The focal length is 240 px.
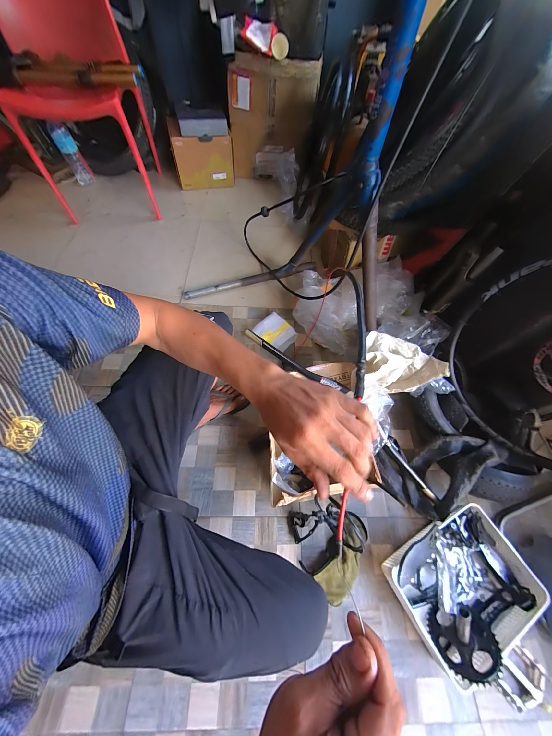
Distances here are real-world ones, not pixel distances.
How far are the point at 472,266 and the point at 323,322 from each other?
49.7 cm

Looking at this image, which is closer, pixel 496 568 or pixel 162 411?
pixel 162 411

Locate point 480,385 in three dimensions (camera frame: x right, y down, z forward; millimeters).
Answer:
(685, 60, 815)

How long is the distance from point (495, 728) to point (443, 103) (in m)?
1.495

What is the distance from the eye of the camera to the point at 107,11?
1.024 m

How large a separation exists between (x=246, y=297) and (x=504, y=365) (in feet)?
3.186

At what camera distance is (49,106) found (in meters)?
0.893

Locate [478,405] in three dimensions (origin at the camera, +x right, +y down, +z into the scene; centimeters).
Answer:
(68.7, 12.7, 82.7)

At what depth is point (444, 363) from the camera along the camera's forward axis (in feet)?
2.084

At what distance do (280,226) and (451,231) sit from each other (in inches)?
33.30

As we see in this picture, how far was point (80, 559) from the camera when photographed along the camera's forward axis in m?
0.248

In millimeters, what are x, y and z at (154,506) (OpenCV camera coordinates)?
(-207, 238, 417)

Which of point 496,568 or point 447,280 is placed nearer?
point 496,568

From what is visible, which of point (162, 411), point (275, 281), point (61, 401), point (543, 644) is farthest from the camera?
point (275, 281)

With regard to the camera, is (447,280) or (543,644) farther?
(447,280)

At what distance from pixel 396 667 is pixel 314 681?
0.704 m

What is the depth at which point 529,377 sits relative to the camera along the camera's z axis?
717 millimetres

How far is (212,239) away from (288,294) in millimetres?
564

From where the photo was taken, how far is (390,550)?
0.695m

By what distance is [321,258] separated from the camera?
1205 mm

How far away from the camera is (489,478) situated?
2.228ft

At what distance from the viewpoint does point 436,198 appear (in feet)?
2.647

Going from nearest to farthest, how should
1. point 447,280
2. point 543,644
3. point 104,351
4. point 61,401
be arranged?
point 61,401, point 104,351, point 543,644, point 447,280
